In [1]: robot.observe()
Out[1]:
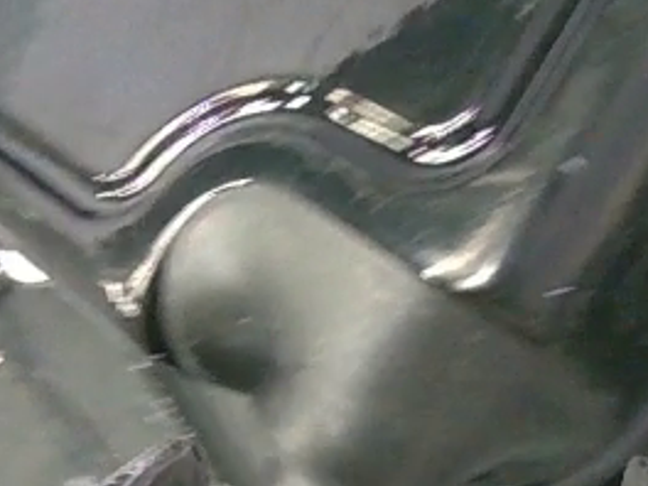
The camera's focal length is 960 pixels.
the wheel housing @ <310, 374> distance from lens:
17 centimetres.
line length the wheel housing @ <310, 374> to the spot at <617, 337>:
6 centimetres.
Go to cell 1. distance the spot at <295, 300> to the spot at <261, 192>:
2 centimetres.
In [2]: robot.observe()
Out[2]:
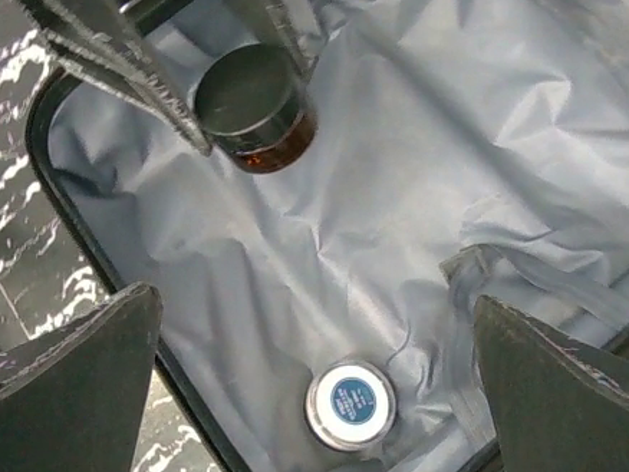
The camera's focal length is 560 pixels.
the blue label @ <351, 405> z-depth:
40 centimetres.
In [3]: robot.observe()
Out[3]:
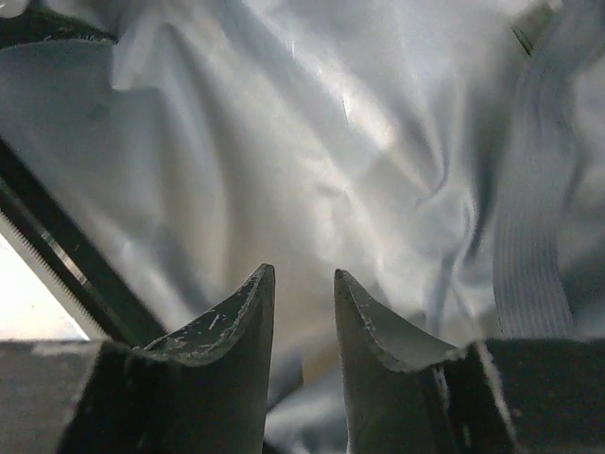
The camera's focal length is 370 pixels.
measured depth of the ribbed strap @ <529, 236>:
14 centimetres.
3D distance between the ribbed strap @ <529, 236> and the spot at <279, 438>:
15 centimetres.
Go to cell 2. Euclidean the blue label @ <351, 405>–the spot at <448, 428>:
8 centimetres.
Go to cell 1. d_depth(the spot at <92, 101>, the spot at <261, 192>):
3 centimetres.
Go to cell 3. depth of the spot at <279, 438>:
18 centimetres.
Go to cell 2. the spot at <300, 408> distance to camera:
41 centimetres.
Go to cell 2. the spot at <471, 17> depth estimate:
50 centimetres.
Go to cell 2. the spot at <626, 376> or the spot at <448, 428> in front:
The spot at <626, 376>.
